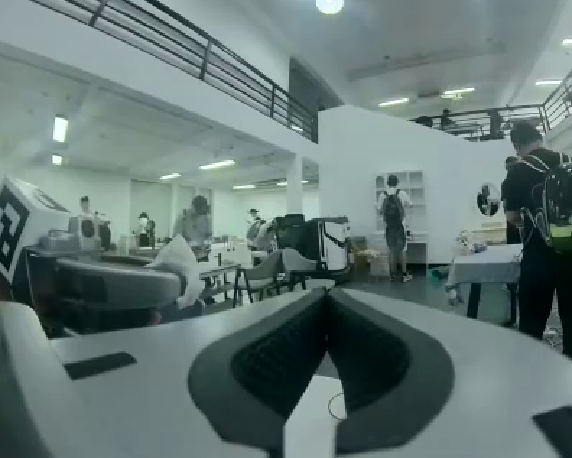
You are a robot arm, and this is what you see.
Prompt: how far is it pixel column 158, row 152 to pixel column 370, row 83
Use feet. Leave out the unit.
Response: 25.9

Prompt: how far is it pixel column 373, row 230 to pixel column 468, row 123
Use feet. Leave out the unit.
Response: 16.4

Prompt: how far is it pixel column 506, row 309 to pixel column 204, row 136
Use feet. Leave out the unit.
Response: 19.5

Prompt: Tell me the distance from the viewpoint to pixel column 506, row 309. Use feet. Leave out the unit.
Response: 6.5

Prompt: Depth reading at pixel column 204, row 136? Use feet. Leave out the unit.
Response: 14.1

